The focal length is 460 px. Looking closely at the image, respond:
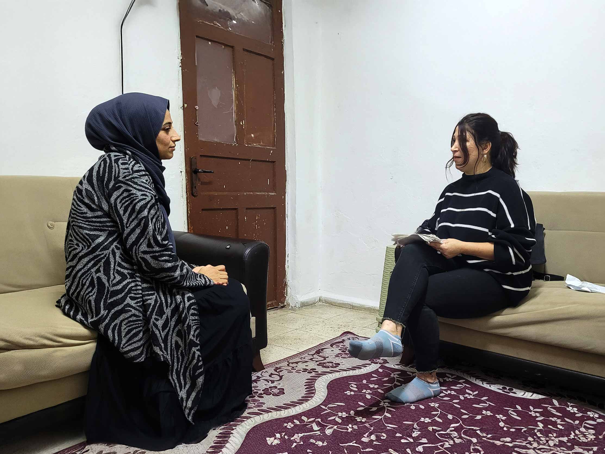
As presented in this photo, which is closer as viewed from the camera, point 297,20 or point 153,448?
point 153,448

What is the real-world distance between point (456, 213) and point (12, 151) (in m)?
1.97

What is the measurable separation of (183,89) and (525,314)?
214 centimetres

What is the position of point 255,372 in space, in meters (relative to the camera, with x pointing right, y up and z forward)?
(-0.21, -0.64, 2.02)

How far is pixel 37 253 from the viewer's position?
1887 mm

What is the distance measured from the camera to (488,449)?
1387 mm

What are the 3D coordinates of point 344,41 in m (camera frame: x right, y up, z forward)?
(0.30, 1.34, 3.32)

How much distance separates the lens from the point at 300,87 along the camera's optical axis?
133 inches

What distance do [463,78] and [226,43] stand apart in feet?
4.91

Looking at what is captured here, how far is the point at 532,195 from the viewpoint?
90.0 inches

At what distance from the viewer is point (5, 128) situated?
6.60 feet

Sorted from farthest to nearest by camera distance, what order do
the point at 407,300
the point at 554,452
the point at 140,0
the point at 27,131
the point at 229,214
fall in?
the point at 229,214 → the point at 140,0 → the point at 27,131 → the point at 407,300 → the point at 554,452

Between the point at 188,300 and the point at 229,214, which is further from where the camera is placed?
the point at 229,214

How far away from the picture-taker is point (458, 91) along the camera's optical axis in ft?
9.16

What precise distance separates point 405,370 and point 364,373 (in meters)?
0.20

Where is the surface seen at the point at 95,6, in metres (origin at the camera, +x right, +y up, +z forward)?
(-1.03, 1.10, 2.28)

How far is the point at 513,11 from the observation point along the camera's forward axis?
8.40ft

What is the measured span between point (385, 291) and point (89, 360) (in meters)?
1.50

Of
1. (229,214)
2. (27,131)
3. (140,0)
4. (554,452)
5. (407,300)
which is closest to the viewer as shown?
(554,452)

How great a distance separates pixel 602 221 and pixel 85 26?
260 cm

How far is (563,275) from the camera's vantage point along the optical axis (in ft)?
6.89

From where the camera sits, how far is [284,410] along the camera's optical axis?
1.65 metres

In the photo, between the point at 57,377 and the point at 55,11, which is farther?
the point at 55,11
